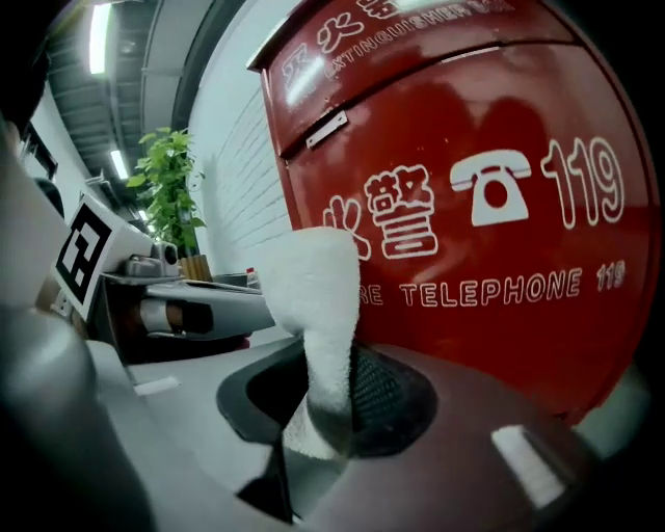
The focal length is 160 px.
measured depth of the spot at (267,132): 493 mm
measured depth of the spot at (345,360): 82 mm
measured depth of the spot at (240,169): 681 mm
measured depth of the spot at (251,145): 577 mm
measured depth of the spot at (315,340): 82 mm
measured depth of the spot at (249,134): 569 mm
